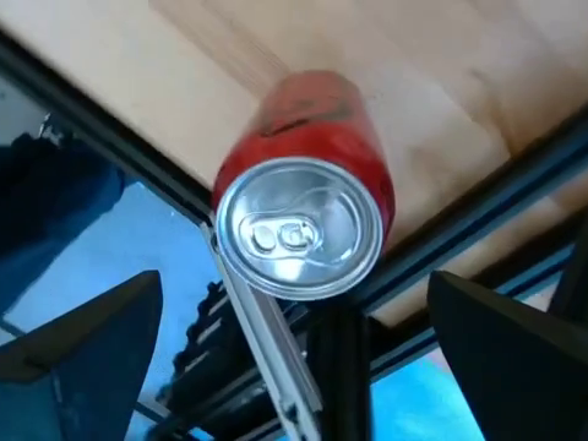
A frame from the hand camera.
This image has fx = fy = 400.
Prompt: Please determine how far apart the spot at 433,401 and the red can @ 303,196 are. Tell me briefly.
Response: 290 mm

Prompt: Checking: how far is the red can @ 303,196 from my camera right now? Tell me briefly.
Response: Close to 132 mm.

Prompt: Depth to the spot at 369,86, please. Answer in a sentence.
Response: Its depth is about 227 mm.

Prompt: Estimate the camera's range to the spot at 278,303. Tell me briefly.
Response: Approximately 269 mm.

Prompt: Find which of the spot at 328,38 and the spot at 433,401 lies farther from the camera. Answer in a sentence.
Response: That's the spot at 433,401.

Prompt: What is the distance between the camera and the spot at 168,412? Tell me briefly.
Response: Estimated at 402 mm.

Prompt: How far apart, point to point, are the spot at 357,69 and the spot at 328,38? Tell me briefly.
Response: About 23 mm apart.

